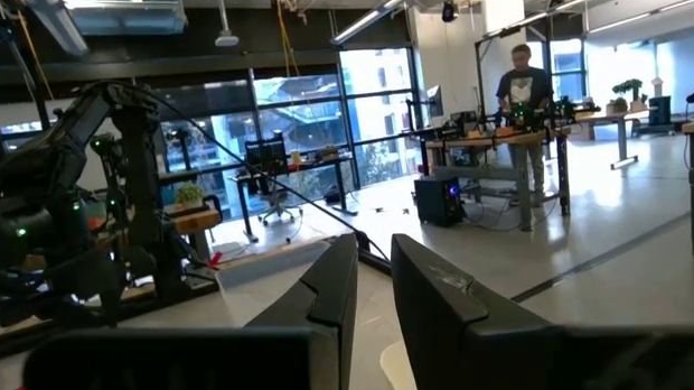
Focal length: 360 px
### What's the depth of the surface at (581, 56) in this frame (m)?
5.03 m.

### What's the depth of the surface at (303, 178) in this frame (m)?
4.68 m.

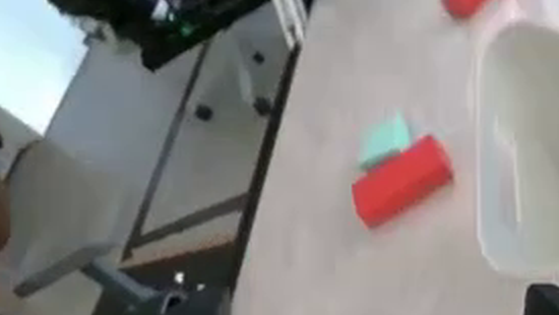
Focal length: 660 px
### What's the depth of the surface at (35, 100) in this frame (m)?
3.92 m.

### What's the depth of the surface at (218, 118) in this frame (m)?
2.69 m.

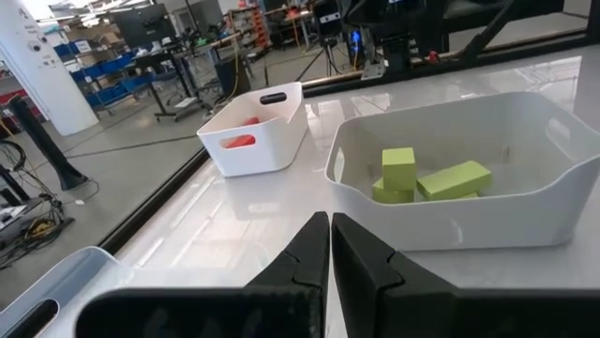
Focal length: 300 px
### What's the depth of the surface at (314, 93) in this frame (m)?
0.68 m.

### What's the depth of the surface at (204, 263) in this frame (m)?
0.32 m.

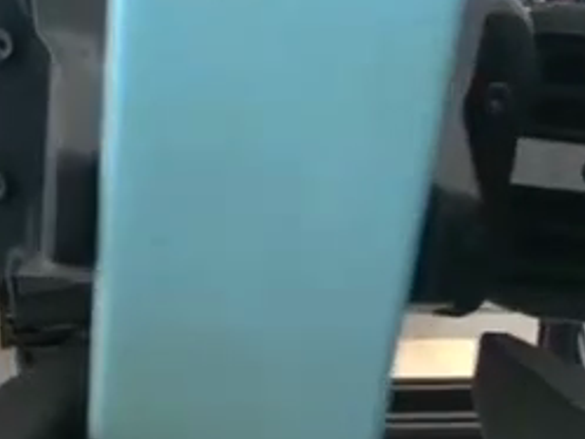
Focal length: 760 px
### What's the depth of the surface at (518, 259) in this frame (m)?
0.16 m.

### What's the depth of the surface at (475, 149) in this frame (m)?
0.14 m.

